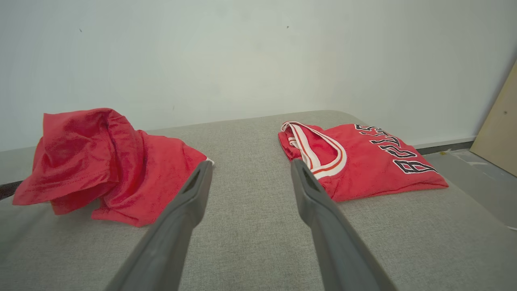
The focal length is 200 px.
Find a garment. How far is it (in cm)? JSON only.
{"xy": [110, 163], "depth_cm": 21.8}
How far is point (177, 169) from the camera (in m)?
0.260
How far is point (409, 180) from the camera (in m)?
0.253
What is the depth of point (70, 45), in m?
0.508
